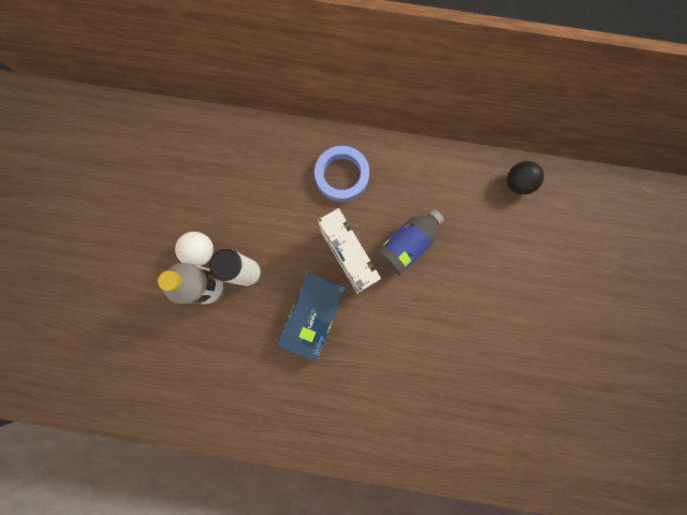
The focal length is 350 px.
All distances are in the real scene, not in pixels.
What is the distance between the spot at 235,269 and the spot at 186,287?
Approximately 0.082 metres
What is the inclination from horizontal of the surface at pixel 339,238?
Approximately 0 deg
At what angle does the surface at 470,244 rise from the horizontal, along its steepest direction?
Approximately 0 deg
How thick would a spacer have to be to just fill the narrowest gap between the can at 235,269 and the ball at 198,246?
Approximately 0.042 metres
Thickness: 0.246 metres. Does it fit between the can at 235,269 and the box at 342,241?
No
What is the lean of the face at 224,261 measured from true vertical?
Approximately 90 deg
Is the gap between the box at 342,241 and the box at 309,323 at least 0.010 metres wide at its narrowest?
Yes
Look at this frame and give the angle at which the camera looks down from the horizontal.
Approximately 82 deg
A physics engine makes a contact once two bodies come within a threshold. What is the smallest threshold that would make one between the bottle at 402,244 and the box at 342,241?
Approximately 0.029 metres
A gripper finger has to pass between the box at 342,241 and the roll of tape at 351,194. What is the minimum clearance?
Approximately 0.043 metres
